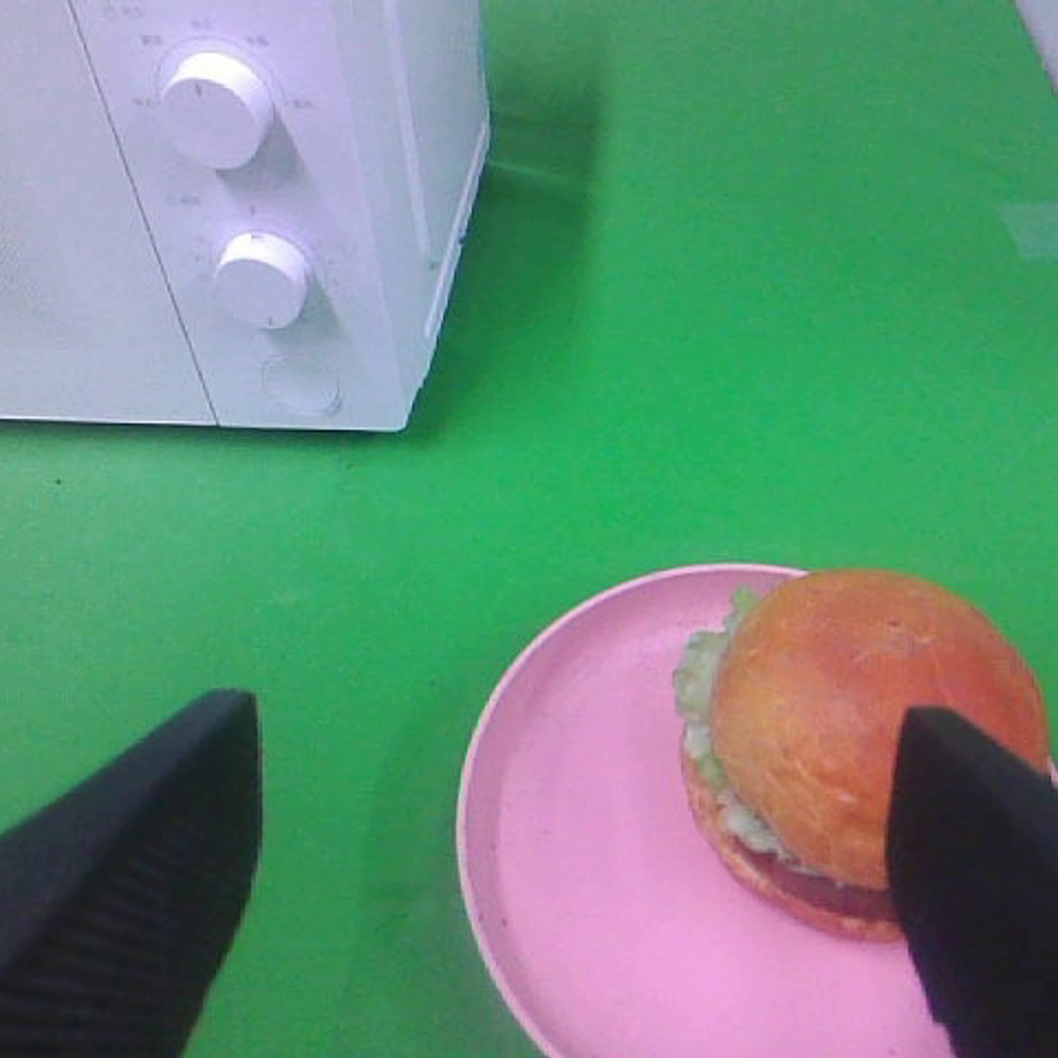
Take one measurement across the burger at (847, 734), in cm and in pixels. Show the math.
True span ≈ 11.4 cm
Endpoints: (725, 860), (973, 606)
Apparent span = √((973 − 725)² + (860 − 606)²) = 355 px
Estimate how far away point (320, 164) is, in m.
0.418
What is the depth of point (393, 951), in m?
0.370
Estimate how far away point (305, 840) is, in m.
0.397
